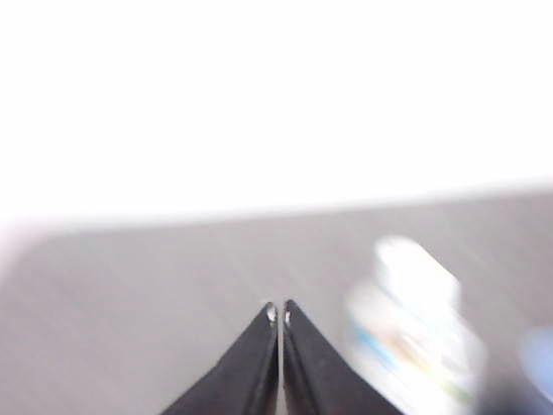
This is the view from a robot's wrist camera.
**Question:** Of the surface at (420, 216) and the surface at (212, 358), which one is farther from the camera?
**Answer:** The surface at (420, 216).

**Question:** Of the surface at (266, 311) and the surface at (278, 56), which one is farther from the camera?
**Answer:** The surface at (278, 56).

